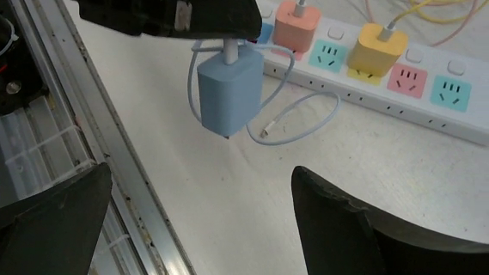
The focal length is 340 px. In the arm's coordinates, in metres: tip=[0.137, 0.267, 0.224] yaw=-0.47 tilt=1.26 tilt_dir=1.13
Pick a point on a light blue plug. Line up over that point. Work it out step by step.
Light blue plug: at (229, 88)
Where the gripper would land: (229, 226)
Gap right in the picture ≈ 0.012 m
Gap up in the picture ≈ 0.058 m
Picture right, in the arm's axes = (cos(yaw), sin(yaw)) = (cos(-0.47), sin(-0.47)) = (0.892, -0.453)
Picture up, in the arm's axes = (-sin(yaw), cos(yaw)) = (0.453, 0.892)
Move = gap right * picture right + gap up * picture up = 0.012 * (0.892, -0.453) + 0.058 * (0.453, 0.892) = (0.037, 0.046) m
Goal = tip + move = (0.137, 0.267) + (0.037, 0.046) = (0.174, 0.313) m
Distance to move = sqrt(0.037^2 + 0.046^2) = 0.059 m
Lined up already (within 0.02 m)? 0.059 >= 0.02, so no
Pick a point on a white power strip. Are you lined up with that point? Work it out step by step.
White power strip: at (436, 89)
Where the gripper would land: (229, 226)
Gap right in the picture ≈ 0.212 m
Gap up in the picture ≈ 0.128 m
Picture right, in the arm's axes = (cos(yaw), sin(yaw)) = (cos(-0.47), sin(-0.47)) = (0.892, -0.453)
Picture up, in the arm's axes = (-sin(yaw), cos(yaw)) = (0.453, 0.892)
Move = gap right * picture right + gap up * picture up = 0.212 * (0.892, -0.453) + 0.128 * (0.453, 0.892) = (0.247, 0.018) m
Goal = tip + move = (0.137, 0.267) + (0.247, 0.018) = (0.384, 0.285) m
Distance to move = sqrt(0.247^2 + 0.018^2) = 0.248 m
Lined up (within 0.02 m)? 0.248 >= 0.02, so no
